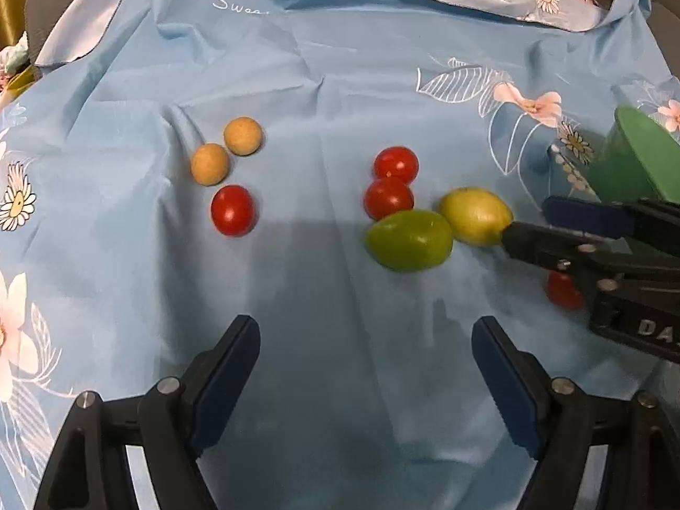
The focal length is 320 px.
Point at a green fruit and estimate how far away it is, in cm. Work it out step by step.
Pixel: (411, 239)
Opposite edges: (367, 248), (452, 233)
Size in the image = sqrt((452 - 367)**2 + (248 - 233)**2) = 86 px
Real size ~ 4.5 cm
Depth = focal length * real size / size in the image = 320 * 4.5 / 86 = 16.7 cm
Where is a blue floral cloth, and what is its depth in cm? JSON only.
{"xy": [364, 450], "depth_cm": 12.3}
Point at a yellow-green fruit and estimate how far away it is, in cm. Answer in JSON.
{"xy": [475, 213], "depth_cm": 17.8}
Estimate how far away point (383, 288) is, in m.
0.172
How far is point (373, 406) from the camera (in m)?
0.136
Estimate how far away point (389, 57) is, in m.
0.302
